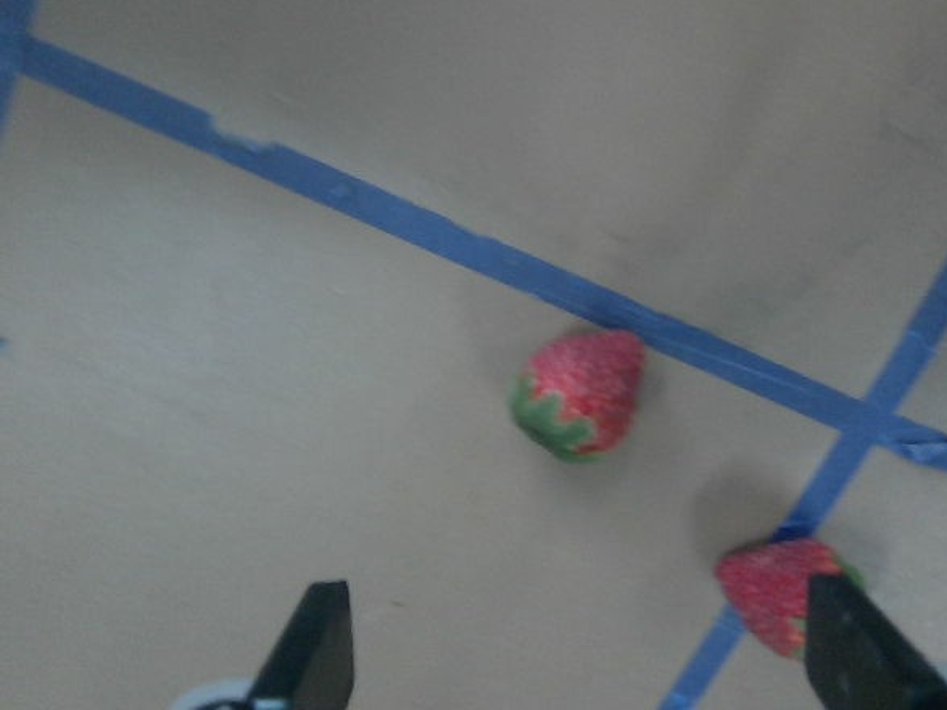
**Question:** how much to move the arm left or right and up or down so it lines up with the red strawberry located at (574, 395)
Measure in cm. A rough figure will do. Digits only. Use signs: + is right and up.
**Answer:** (0, 4)

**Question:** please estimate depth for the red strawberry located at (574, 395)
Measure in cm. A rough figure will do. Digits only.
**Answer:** 17

